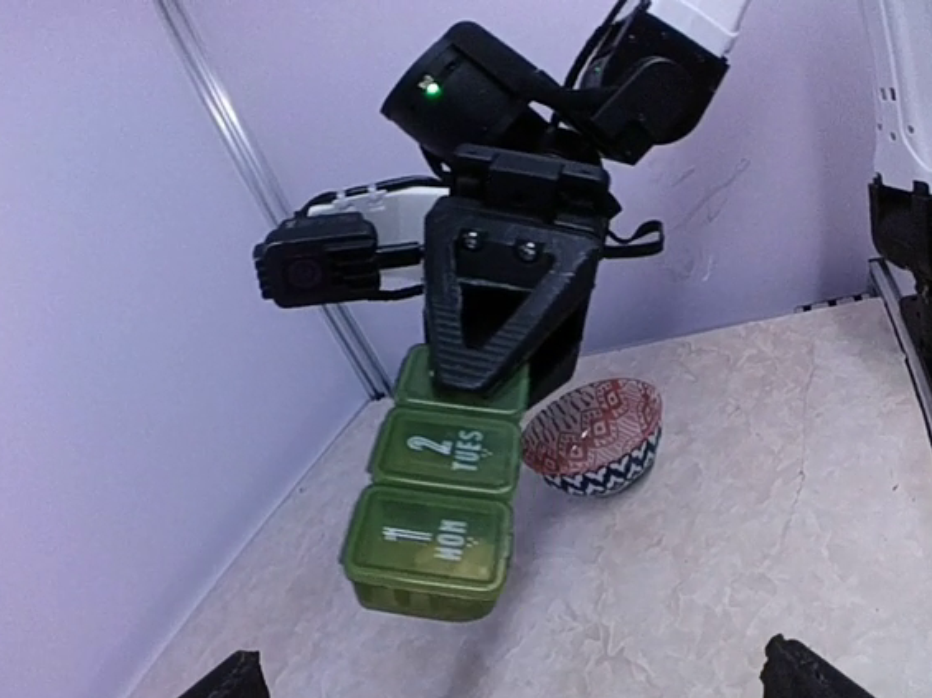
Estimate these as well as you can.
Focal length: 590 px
[request] In the photo, is the patterned bowl at (593, 444) further right or further left than the lid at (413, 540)? Answer in JSON.
[reply] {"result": "right"}
[request] What is the depth of the lid relative to the patterned bowl at (593, 444), as seen from the camera: farther or closer? Answer in JSON.
[reply] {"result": "closer"}
